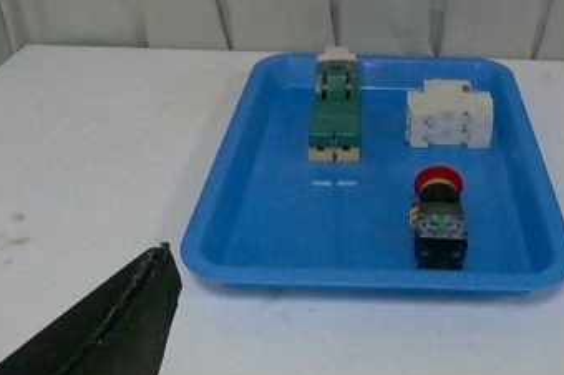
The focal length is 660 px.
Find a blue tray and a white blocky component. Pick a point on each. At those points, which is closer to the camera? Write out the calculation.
Blue tray: pixel (281, 219), depth ≈ 51.0 cm
White blocky component: pixel (450, 113), depth ≈ 58.1 cm
Compare the depths: 51.0 < 58.1
Closer: blue tray
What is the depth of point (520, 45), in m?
0.733
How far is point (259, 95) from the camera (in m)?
0.625
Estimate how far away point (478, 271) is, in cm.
46.4
